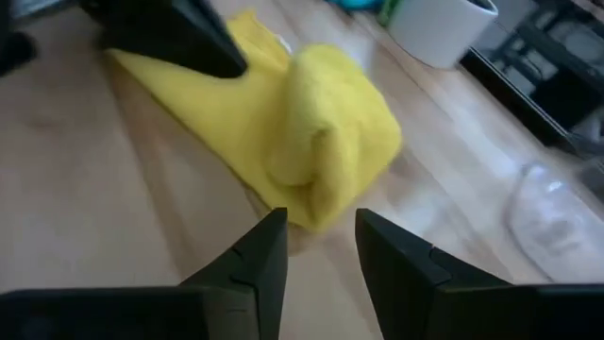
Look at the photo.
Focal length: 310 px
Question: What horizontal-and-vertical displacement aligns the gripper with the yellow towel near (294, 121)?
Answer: left 13 millimeters and up 25 millimeters

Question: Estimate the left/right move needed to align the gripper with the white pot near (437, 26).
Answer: right 135 millimeters

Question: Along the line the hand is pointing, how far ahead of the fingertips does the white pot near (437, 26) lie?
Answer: 263 millimeters

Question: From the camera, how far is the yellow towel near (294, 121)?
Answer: 148 millimeters

